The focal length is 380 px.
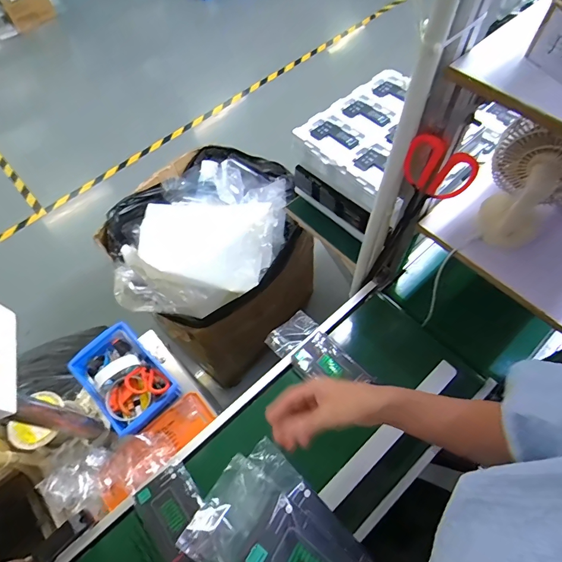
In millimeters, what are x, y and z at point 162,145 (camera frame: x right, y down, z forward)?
(-666, -760, 2130)

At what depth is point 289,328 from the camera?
0.744 metres

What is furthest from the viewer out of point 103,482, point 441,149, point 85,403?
point 85,403

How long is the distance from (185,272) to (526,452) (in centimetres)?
83.7

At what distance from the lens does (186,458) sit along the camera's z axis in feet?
2.132

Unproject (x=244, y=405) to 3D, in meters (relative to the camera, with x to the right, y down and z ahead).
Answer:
(-0.068, 0.232, 0.706)

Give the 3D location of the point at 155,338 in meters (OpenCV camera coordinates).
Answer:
(-0.279, 0.128, 0.846)

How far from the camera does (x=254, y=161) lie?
1.235m

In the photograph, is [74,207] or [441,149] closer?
[441,149]

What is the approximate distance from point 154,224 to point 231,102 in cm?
150.4

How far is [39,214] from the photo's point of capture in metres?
1.943

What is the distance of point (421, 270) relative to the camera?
2.854 feet

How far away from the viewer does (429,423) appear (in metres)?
0.440

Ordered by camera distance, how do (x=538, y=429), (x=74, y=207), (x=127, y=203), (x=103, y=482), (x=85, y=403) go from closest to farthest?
(x=538, y=429)
(x=103, y=482)
(x=85, y=403)
(x=127, y=203)
(x=74, y=207)

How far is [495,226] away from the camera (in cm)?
63.4

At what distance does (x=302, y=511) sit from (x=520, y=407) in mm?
257

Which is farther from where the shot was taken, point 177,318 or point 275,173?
point 275,173

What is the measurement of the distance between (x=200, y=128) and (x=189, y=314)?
1708 mm

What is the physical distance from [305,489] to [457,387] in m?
0.419

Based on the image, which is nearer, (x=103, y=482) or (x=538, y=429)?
(x=538, y=429)

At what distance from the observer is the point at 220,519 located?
1.266 ft

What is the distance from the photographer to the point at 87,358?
2.534 ft

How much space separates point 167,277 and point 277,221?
15.14 inches
